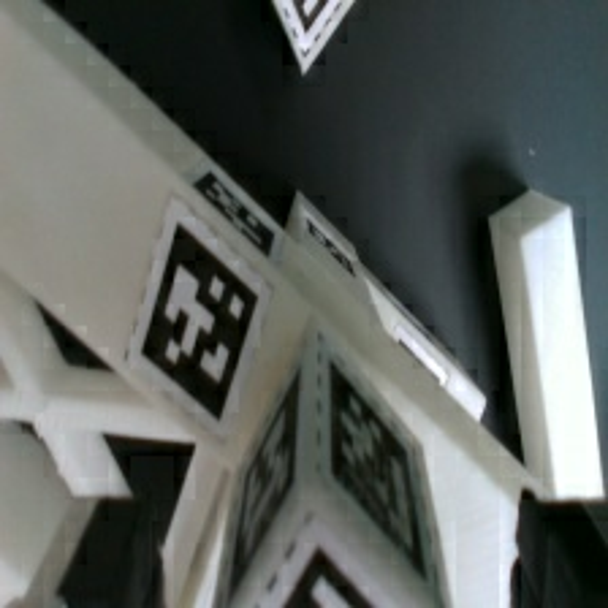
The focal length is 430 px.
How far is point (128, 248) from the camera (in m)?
0.094
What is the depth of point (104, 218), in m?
0.093
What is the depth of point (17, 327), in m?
0.109
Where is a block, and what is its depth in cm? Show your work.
Location: (533, 237)
Endpoints: (508, 350), (583, 341)
Apparent size = √((583 − 508)² + (350 − 341)²) = 76 px
Real size ≈ 3.1 cm
Depth = focal length × real size ÷ apparent size = 430 × 3.1 ÷ 76 = 17.5 cm
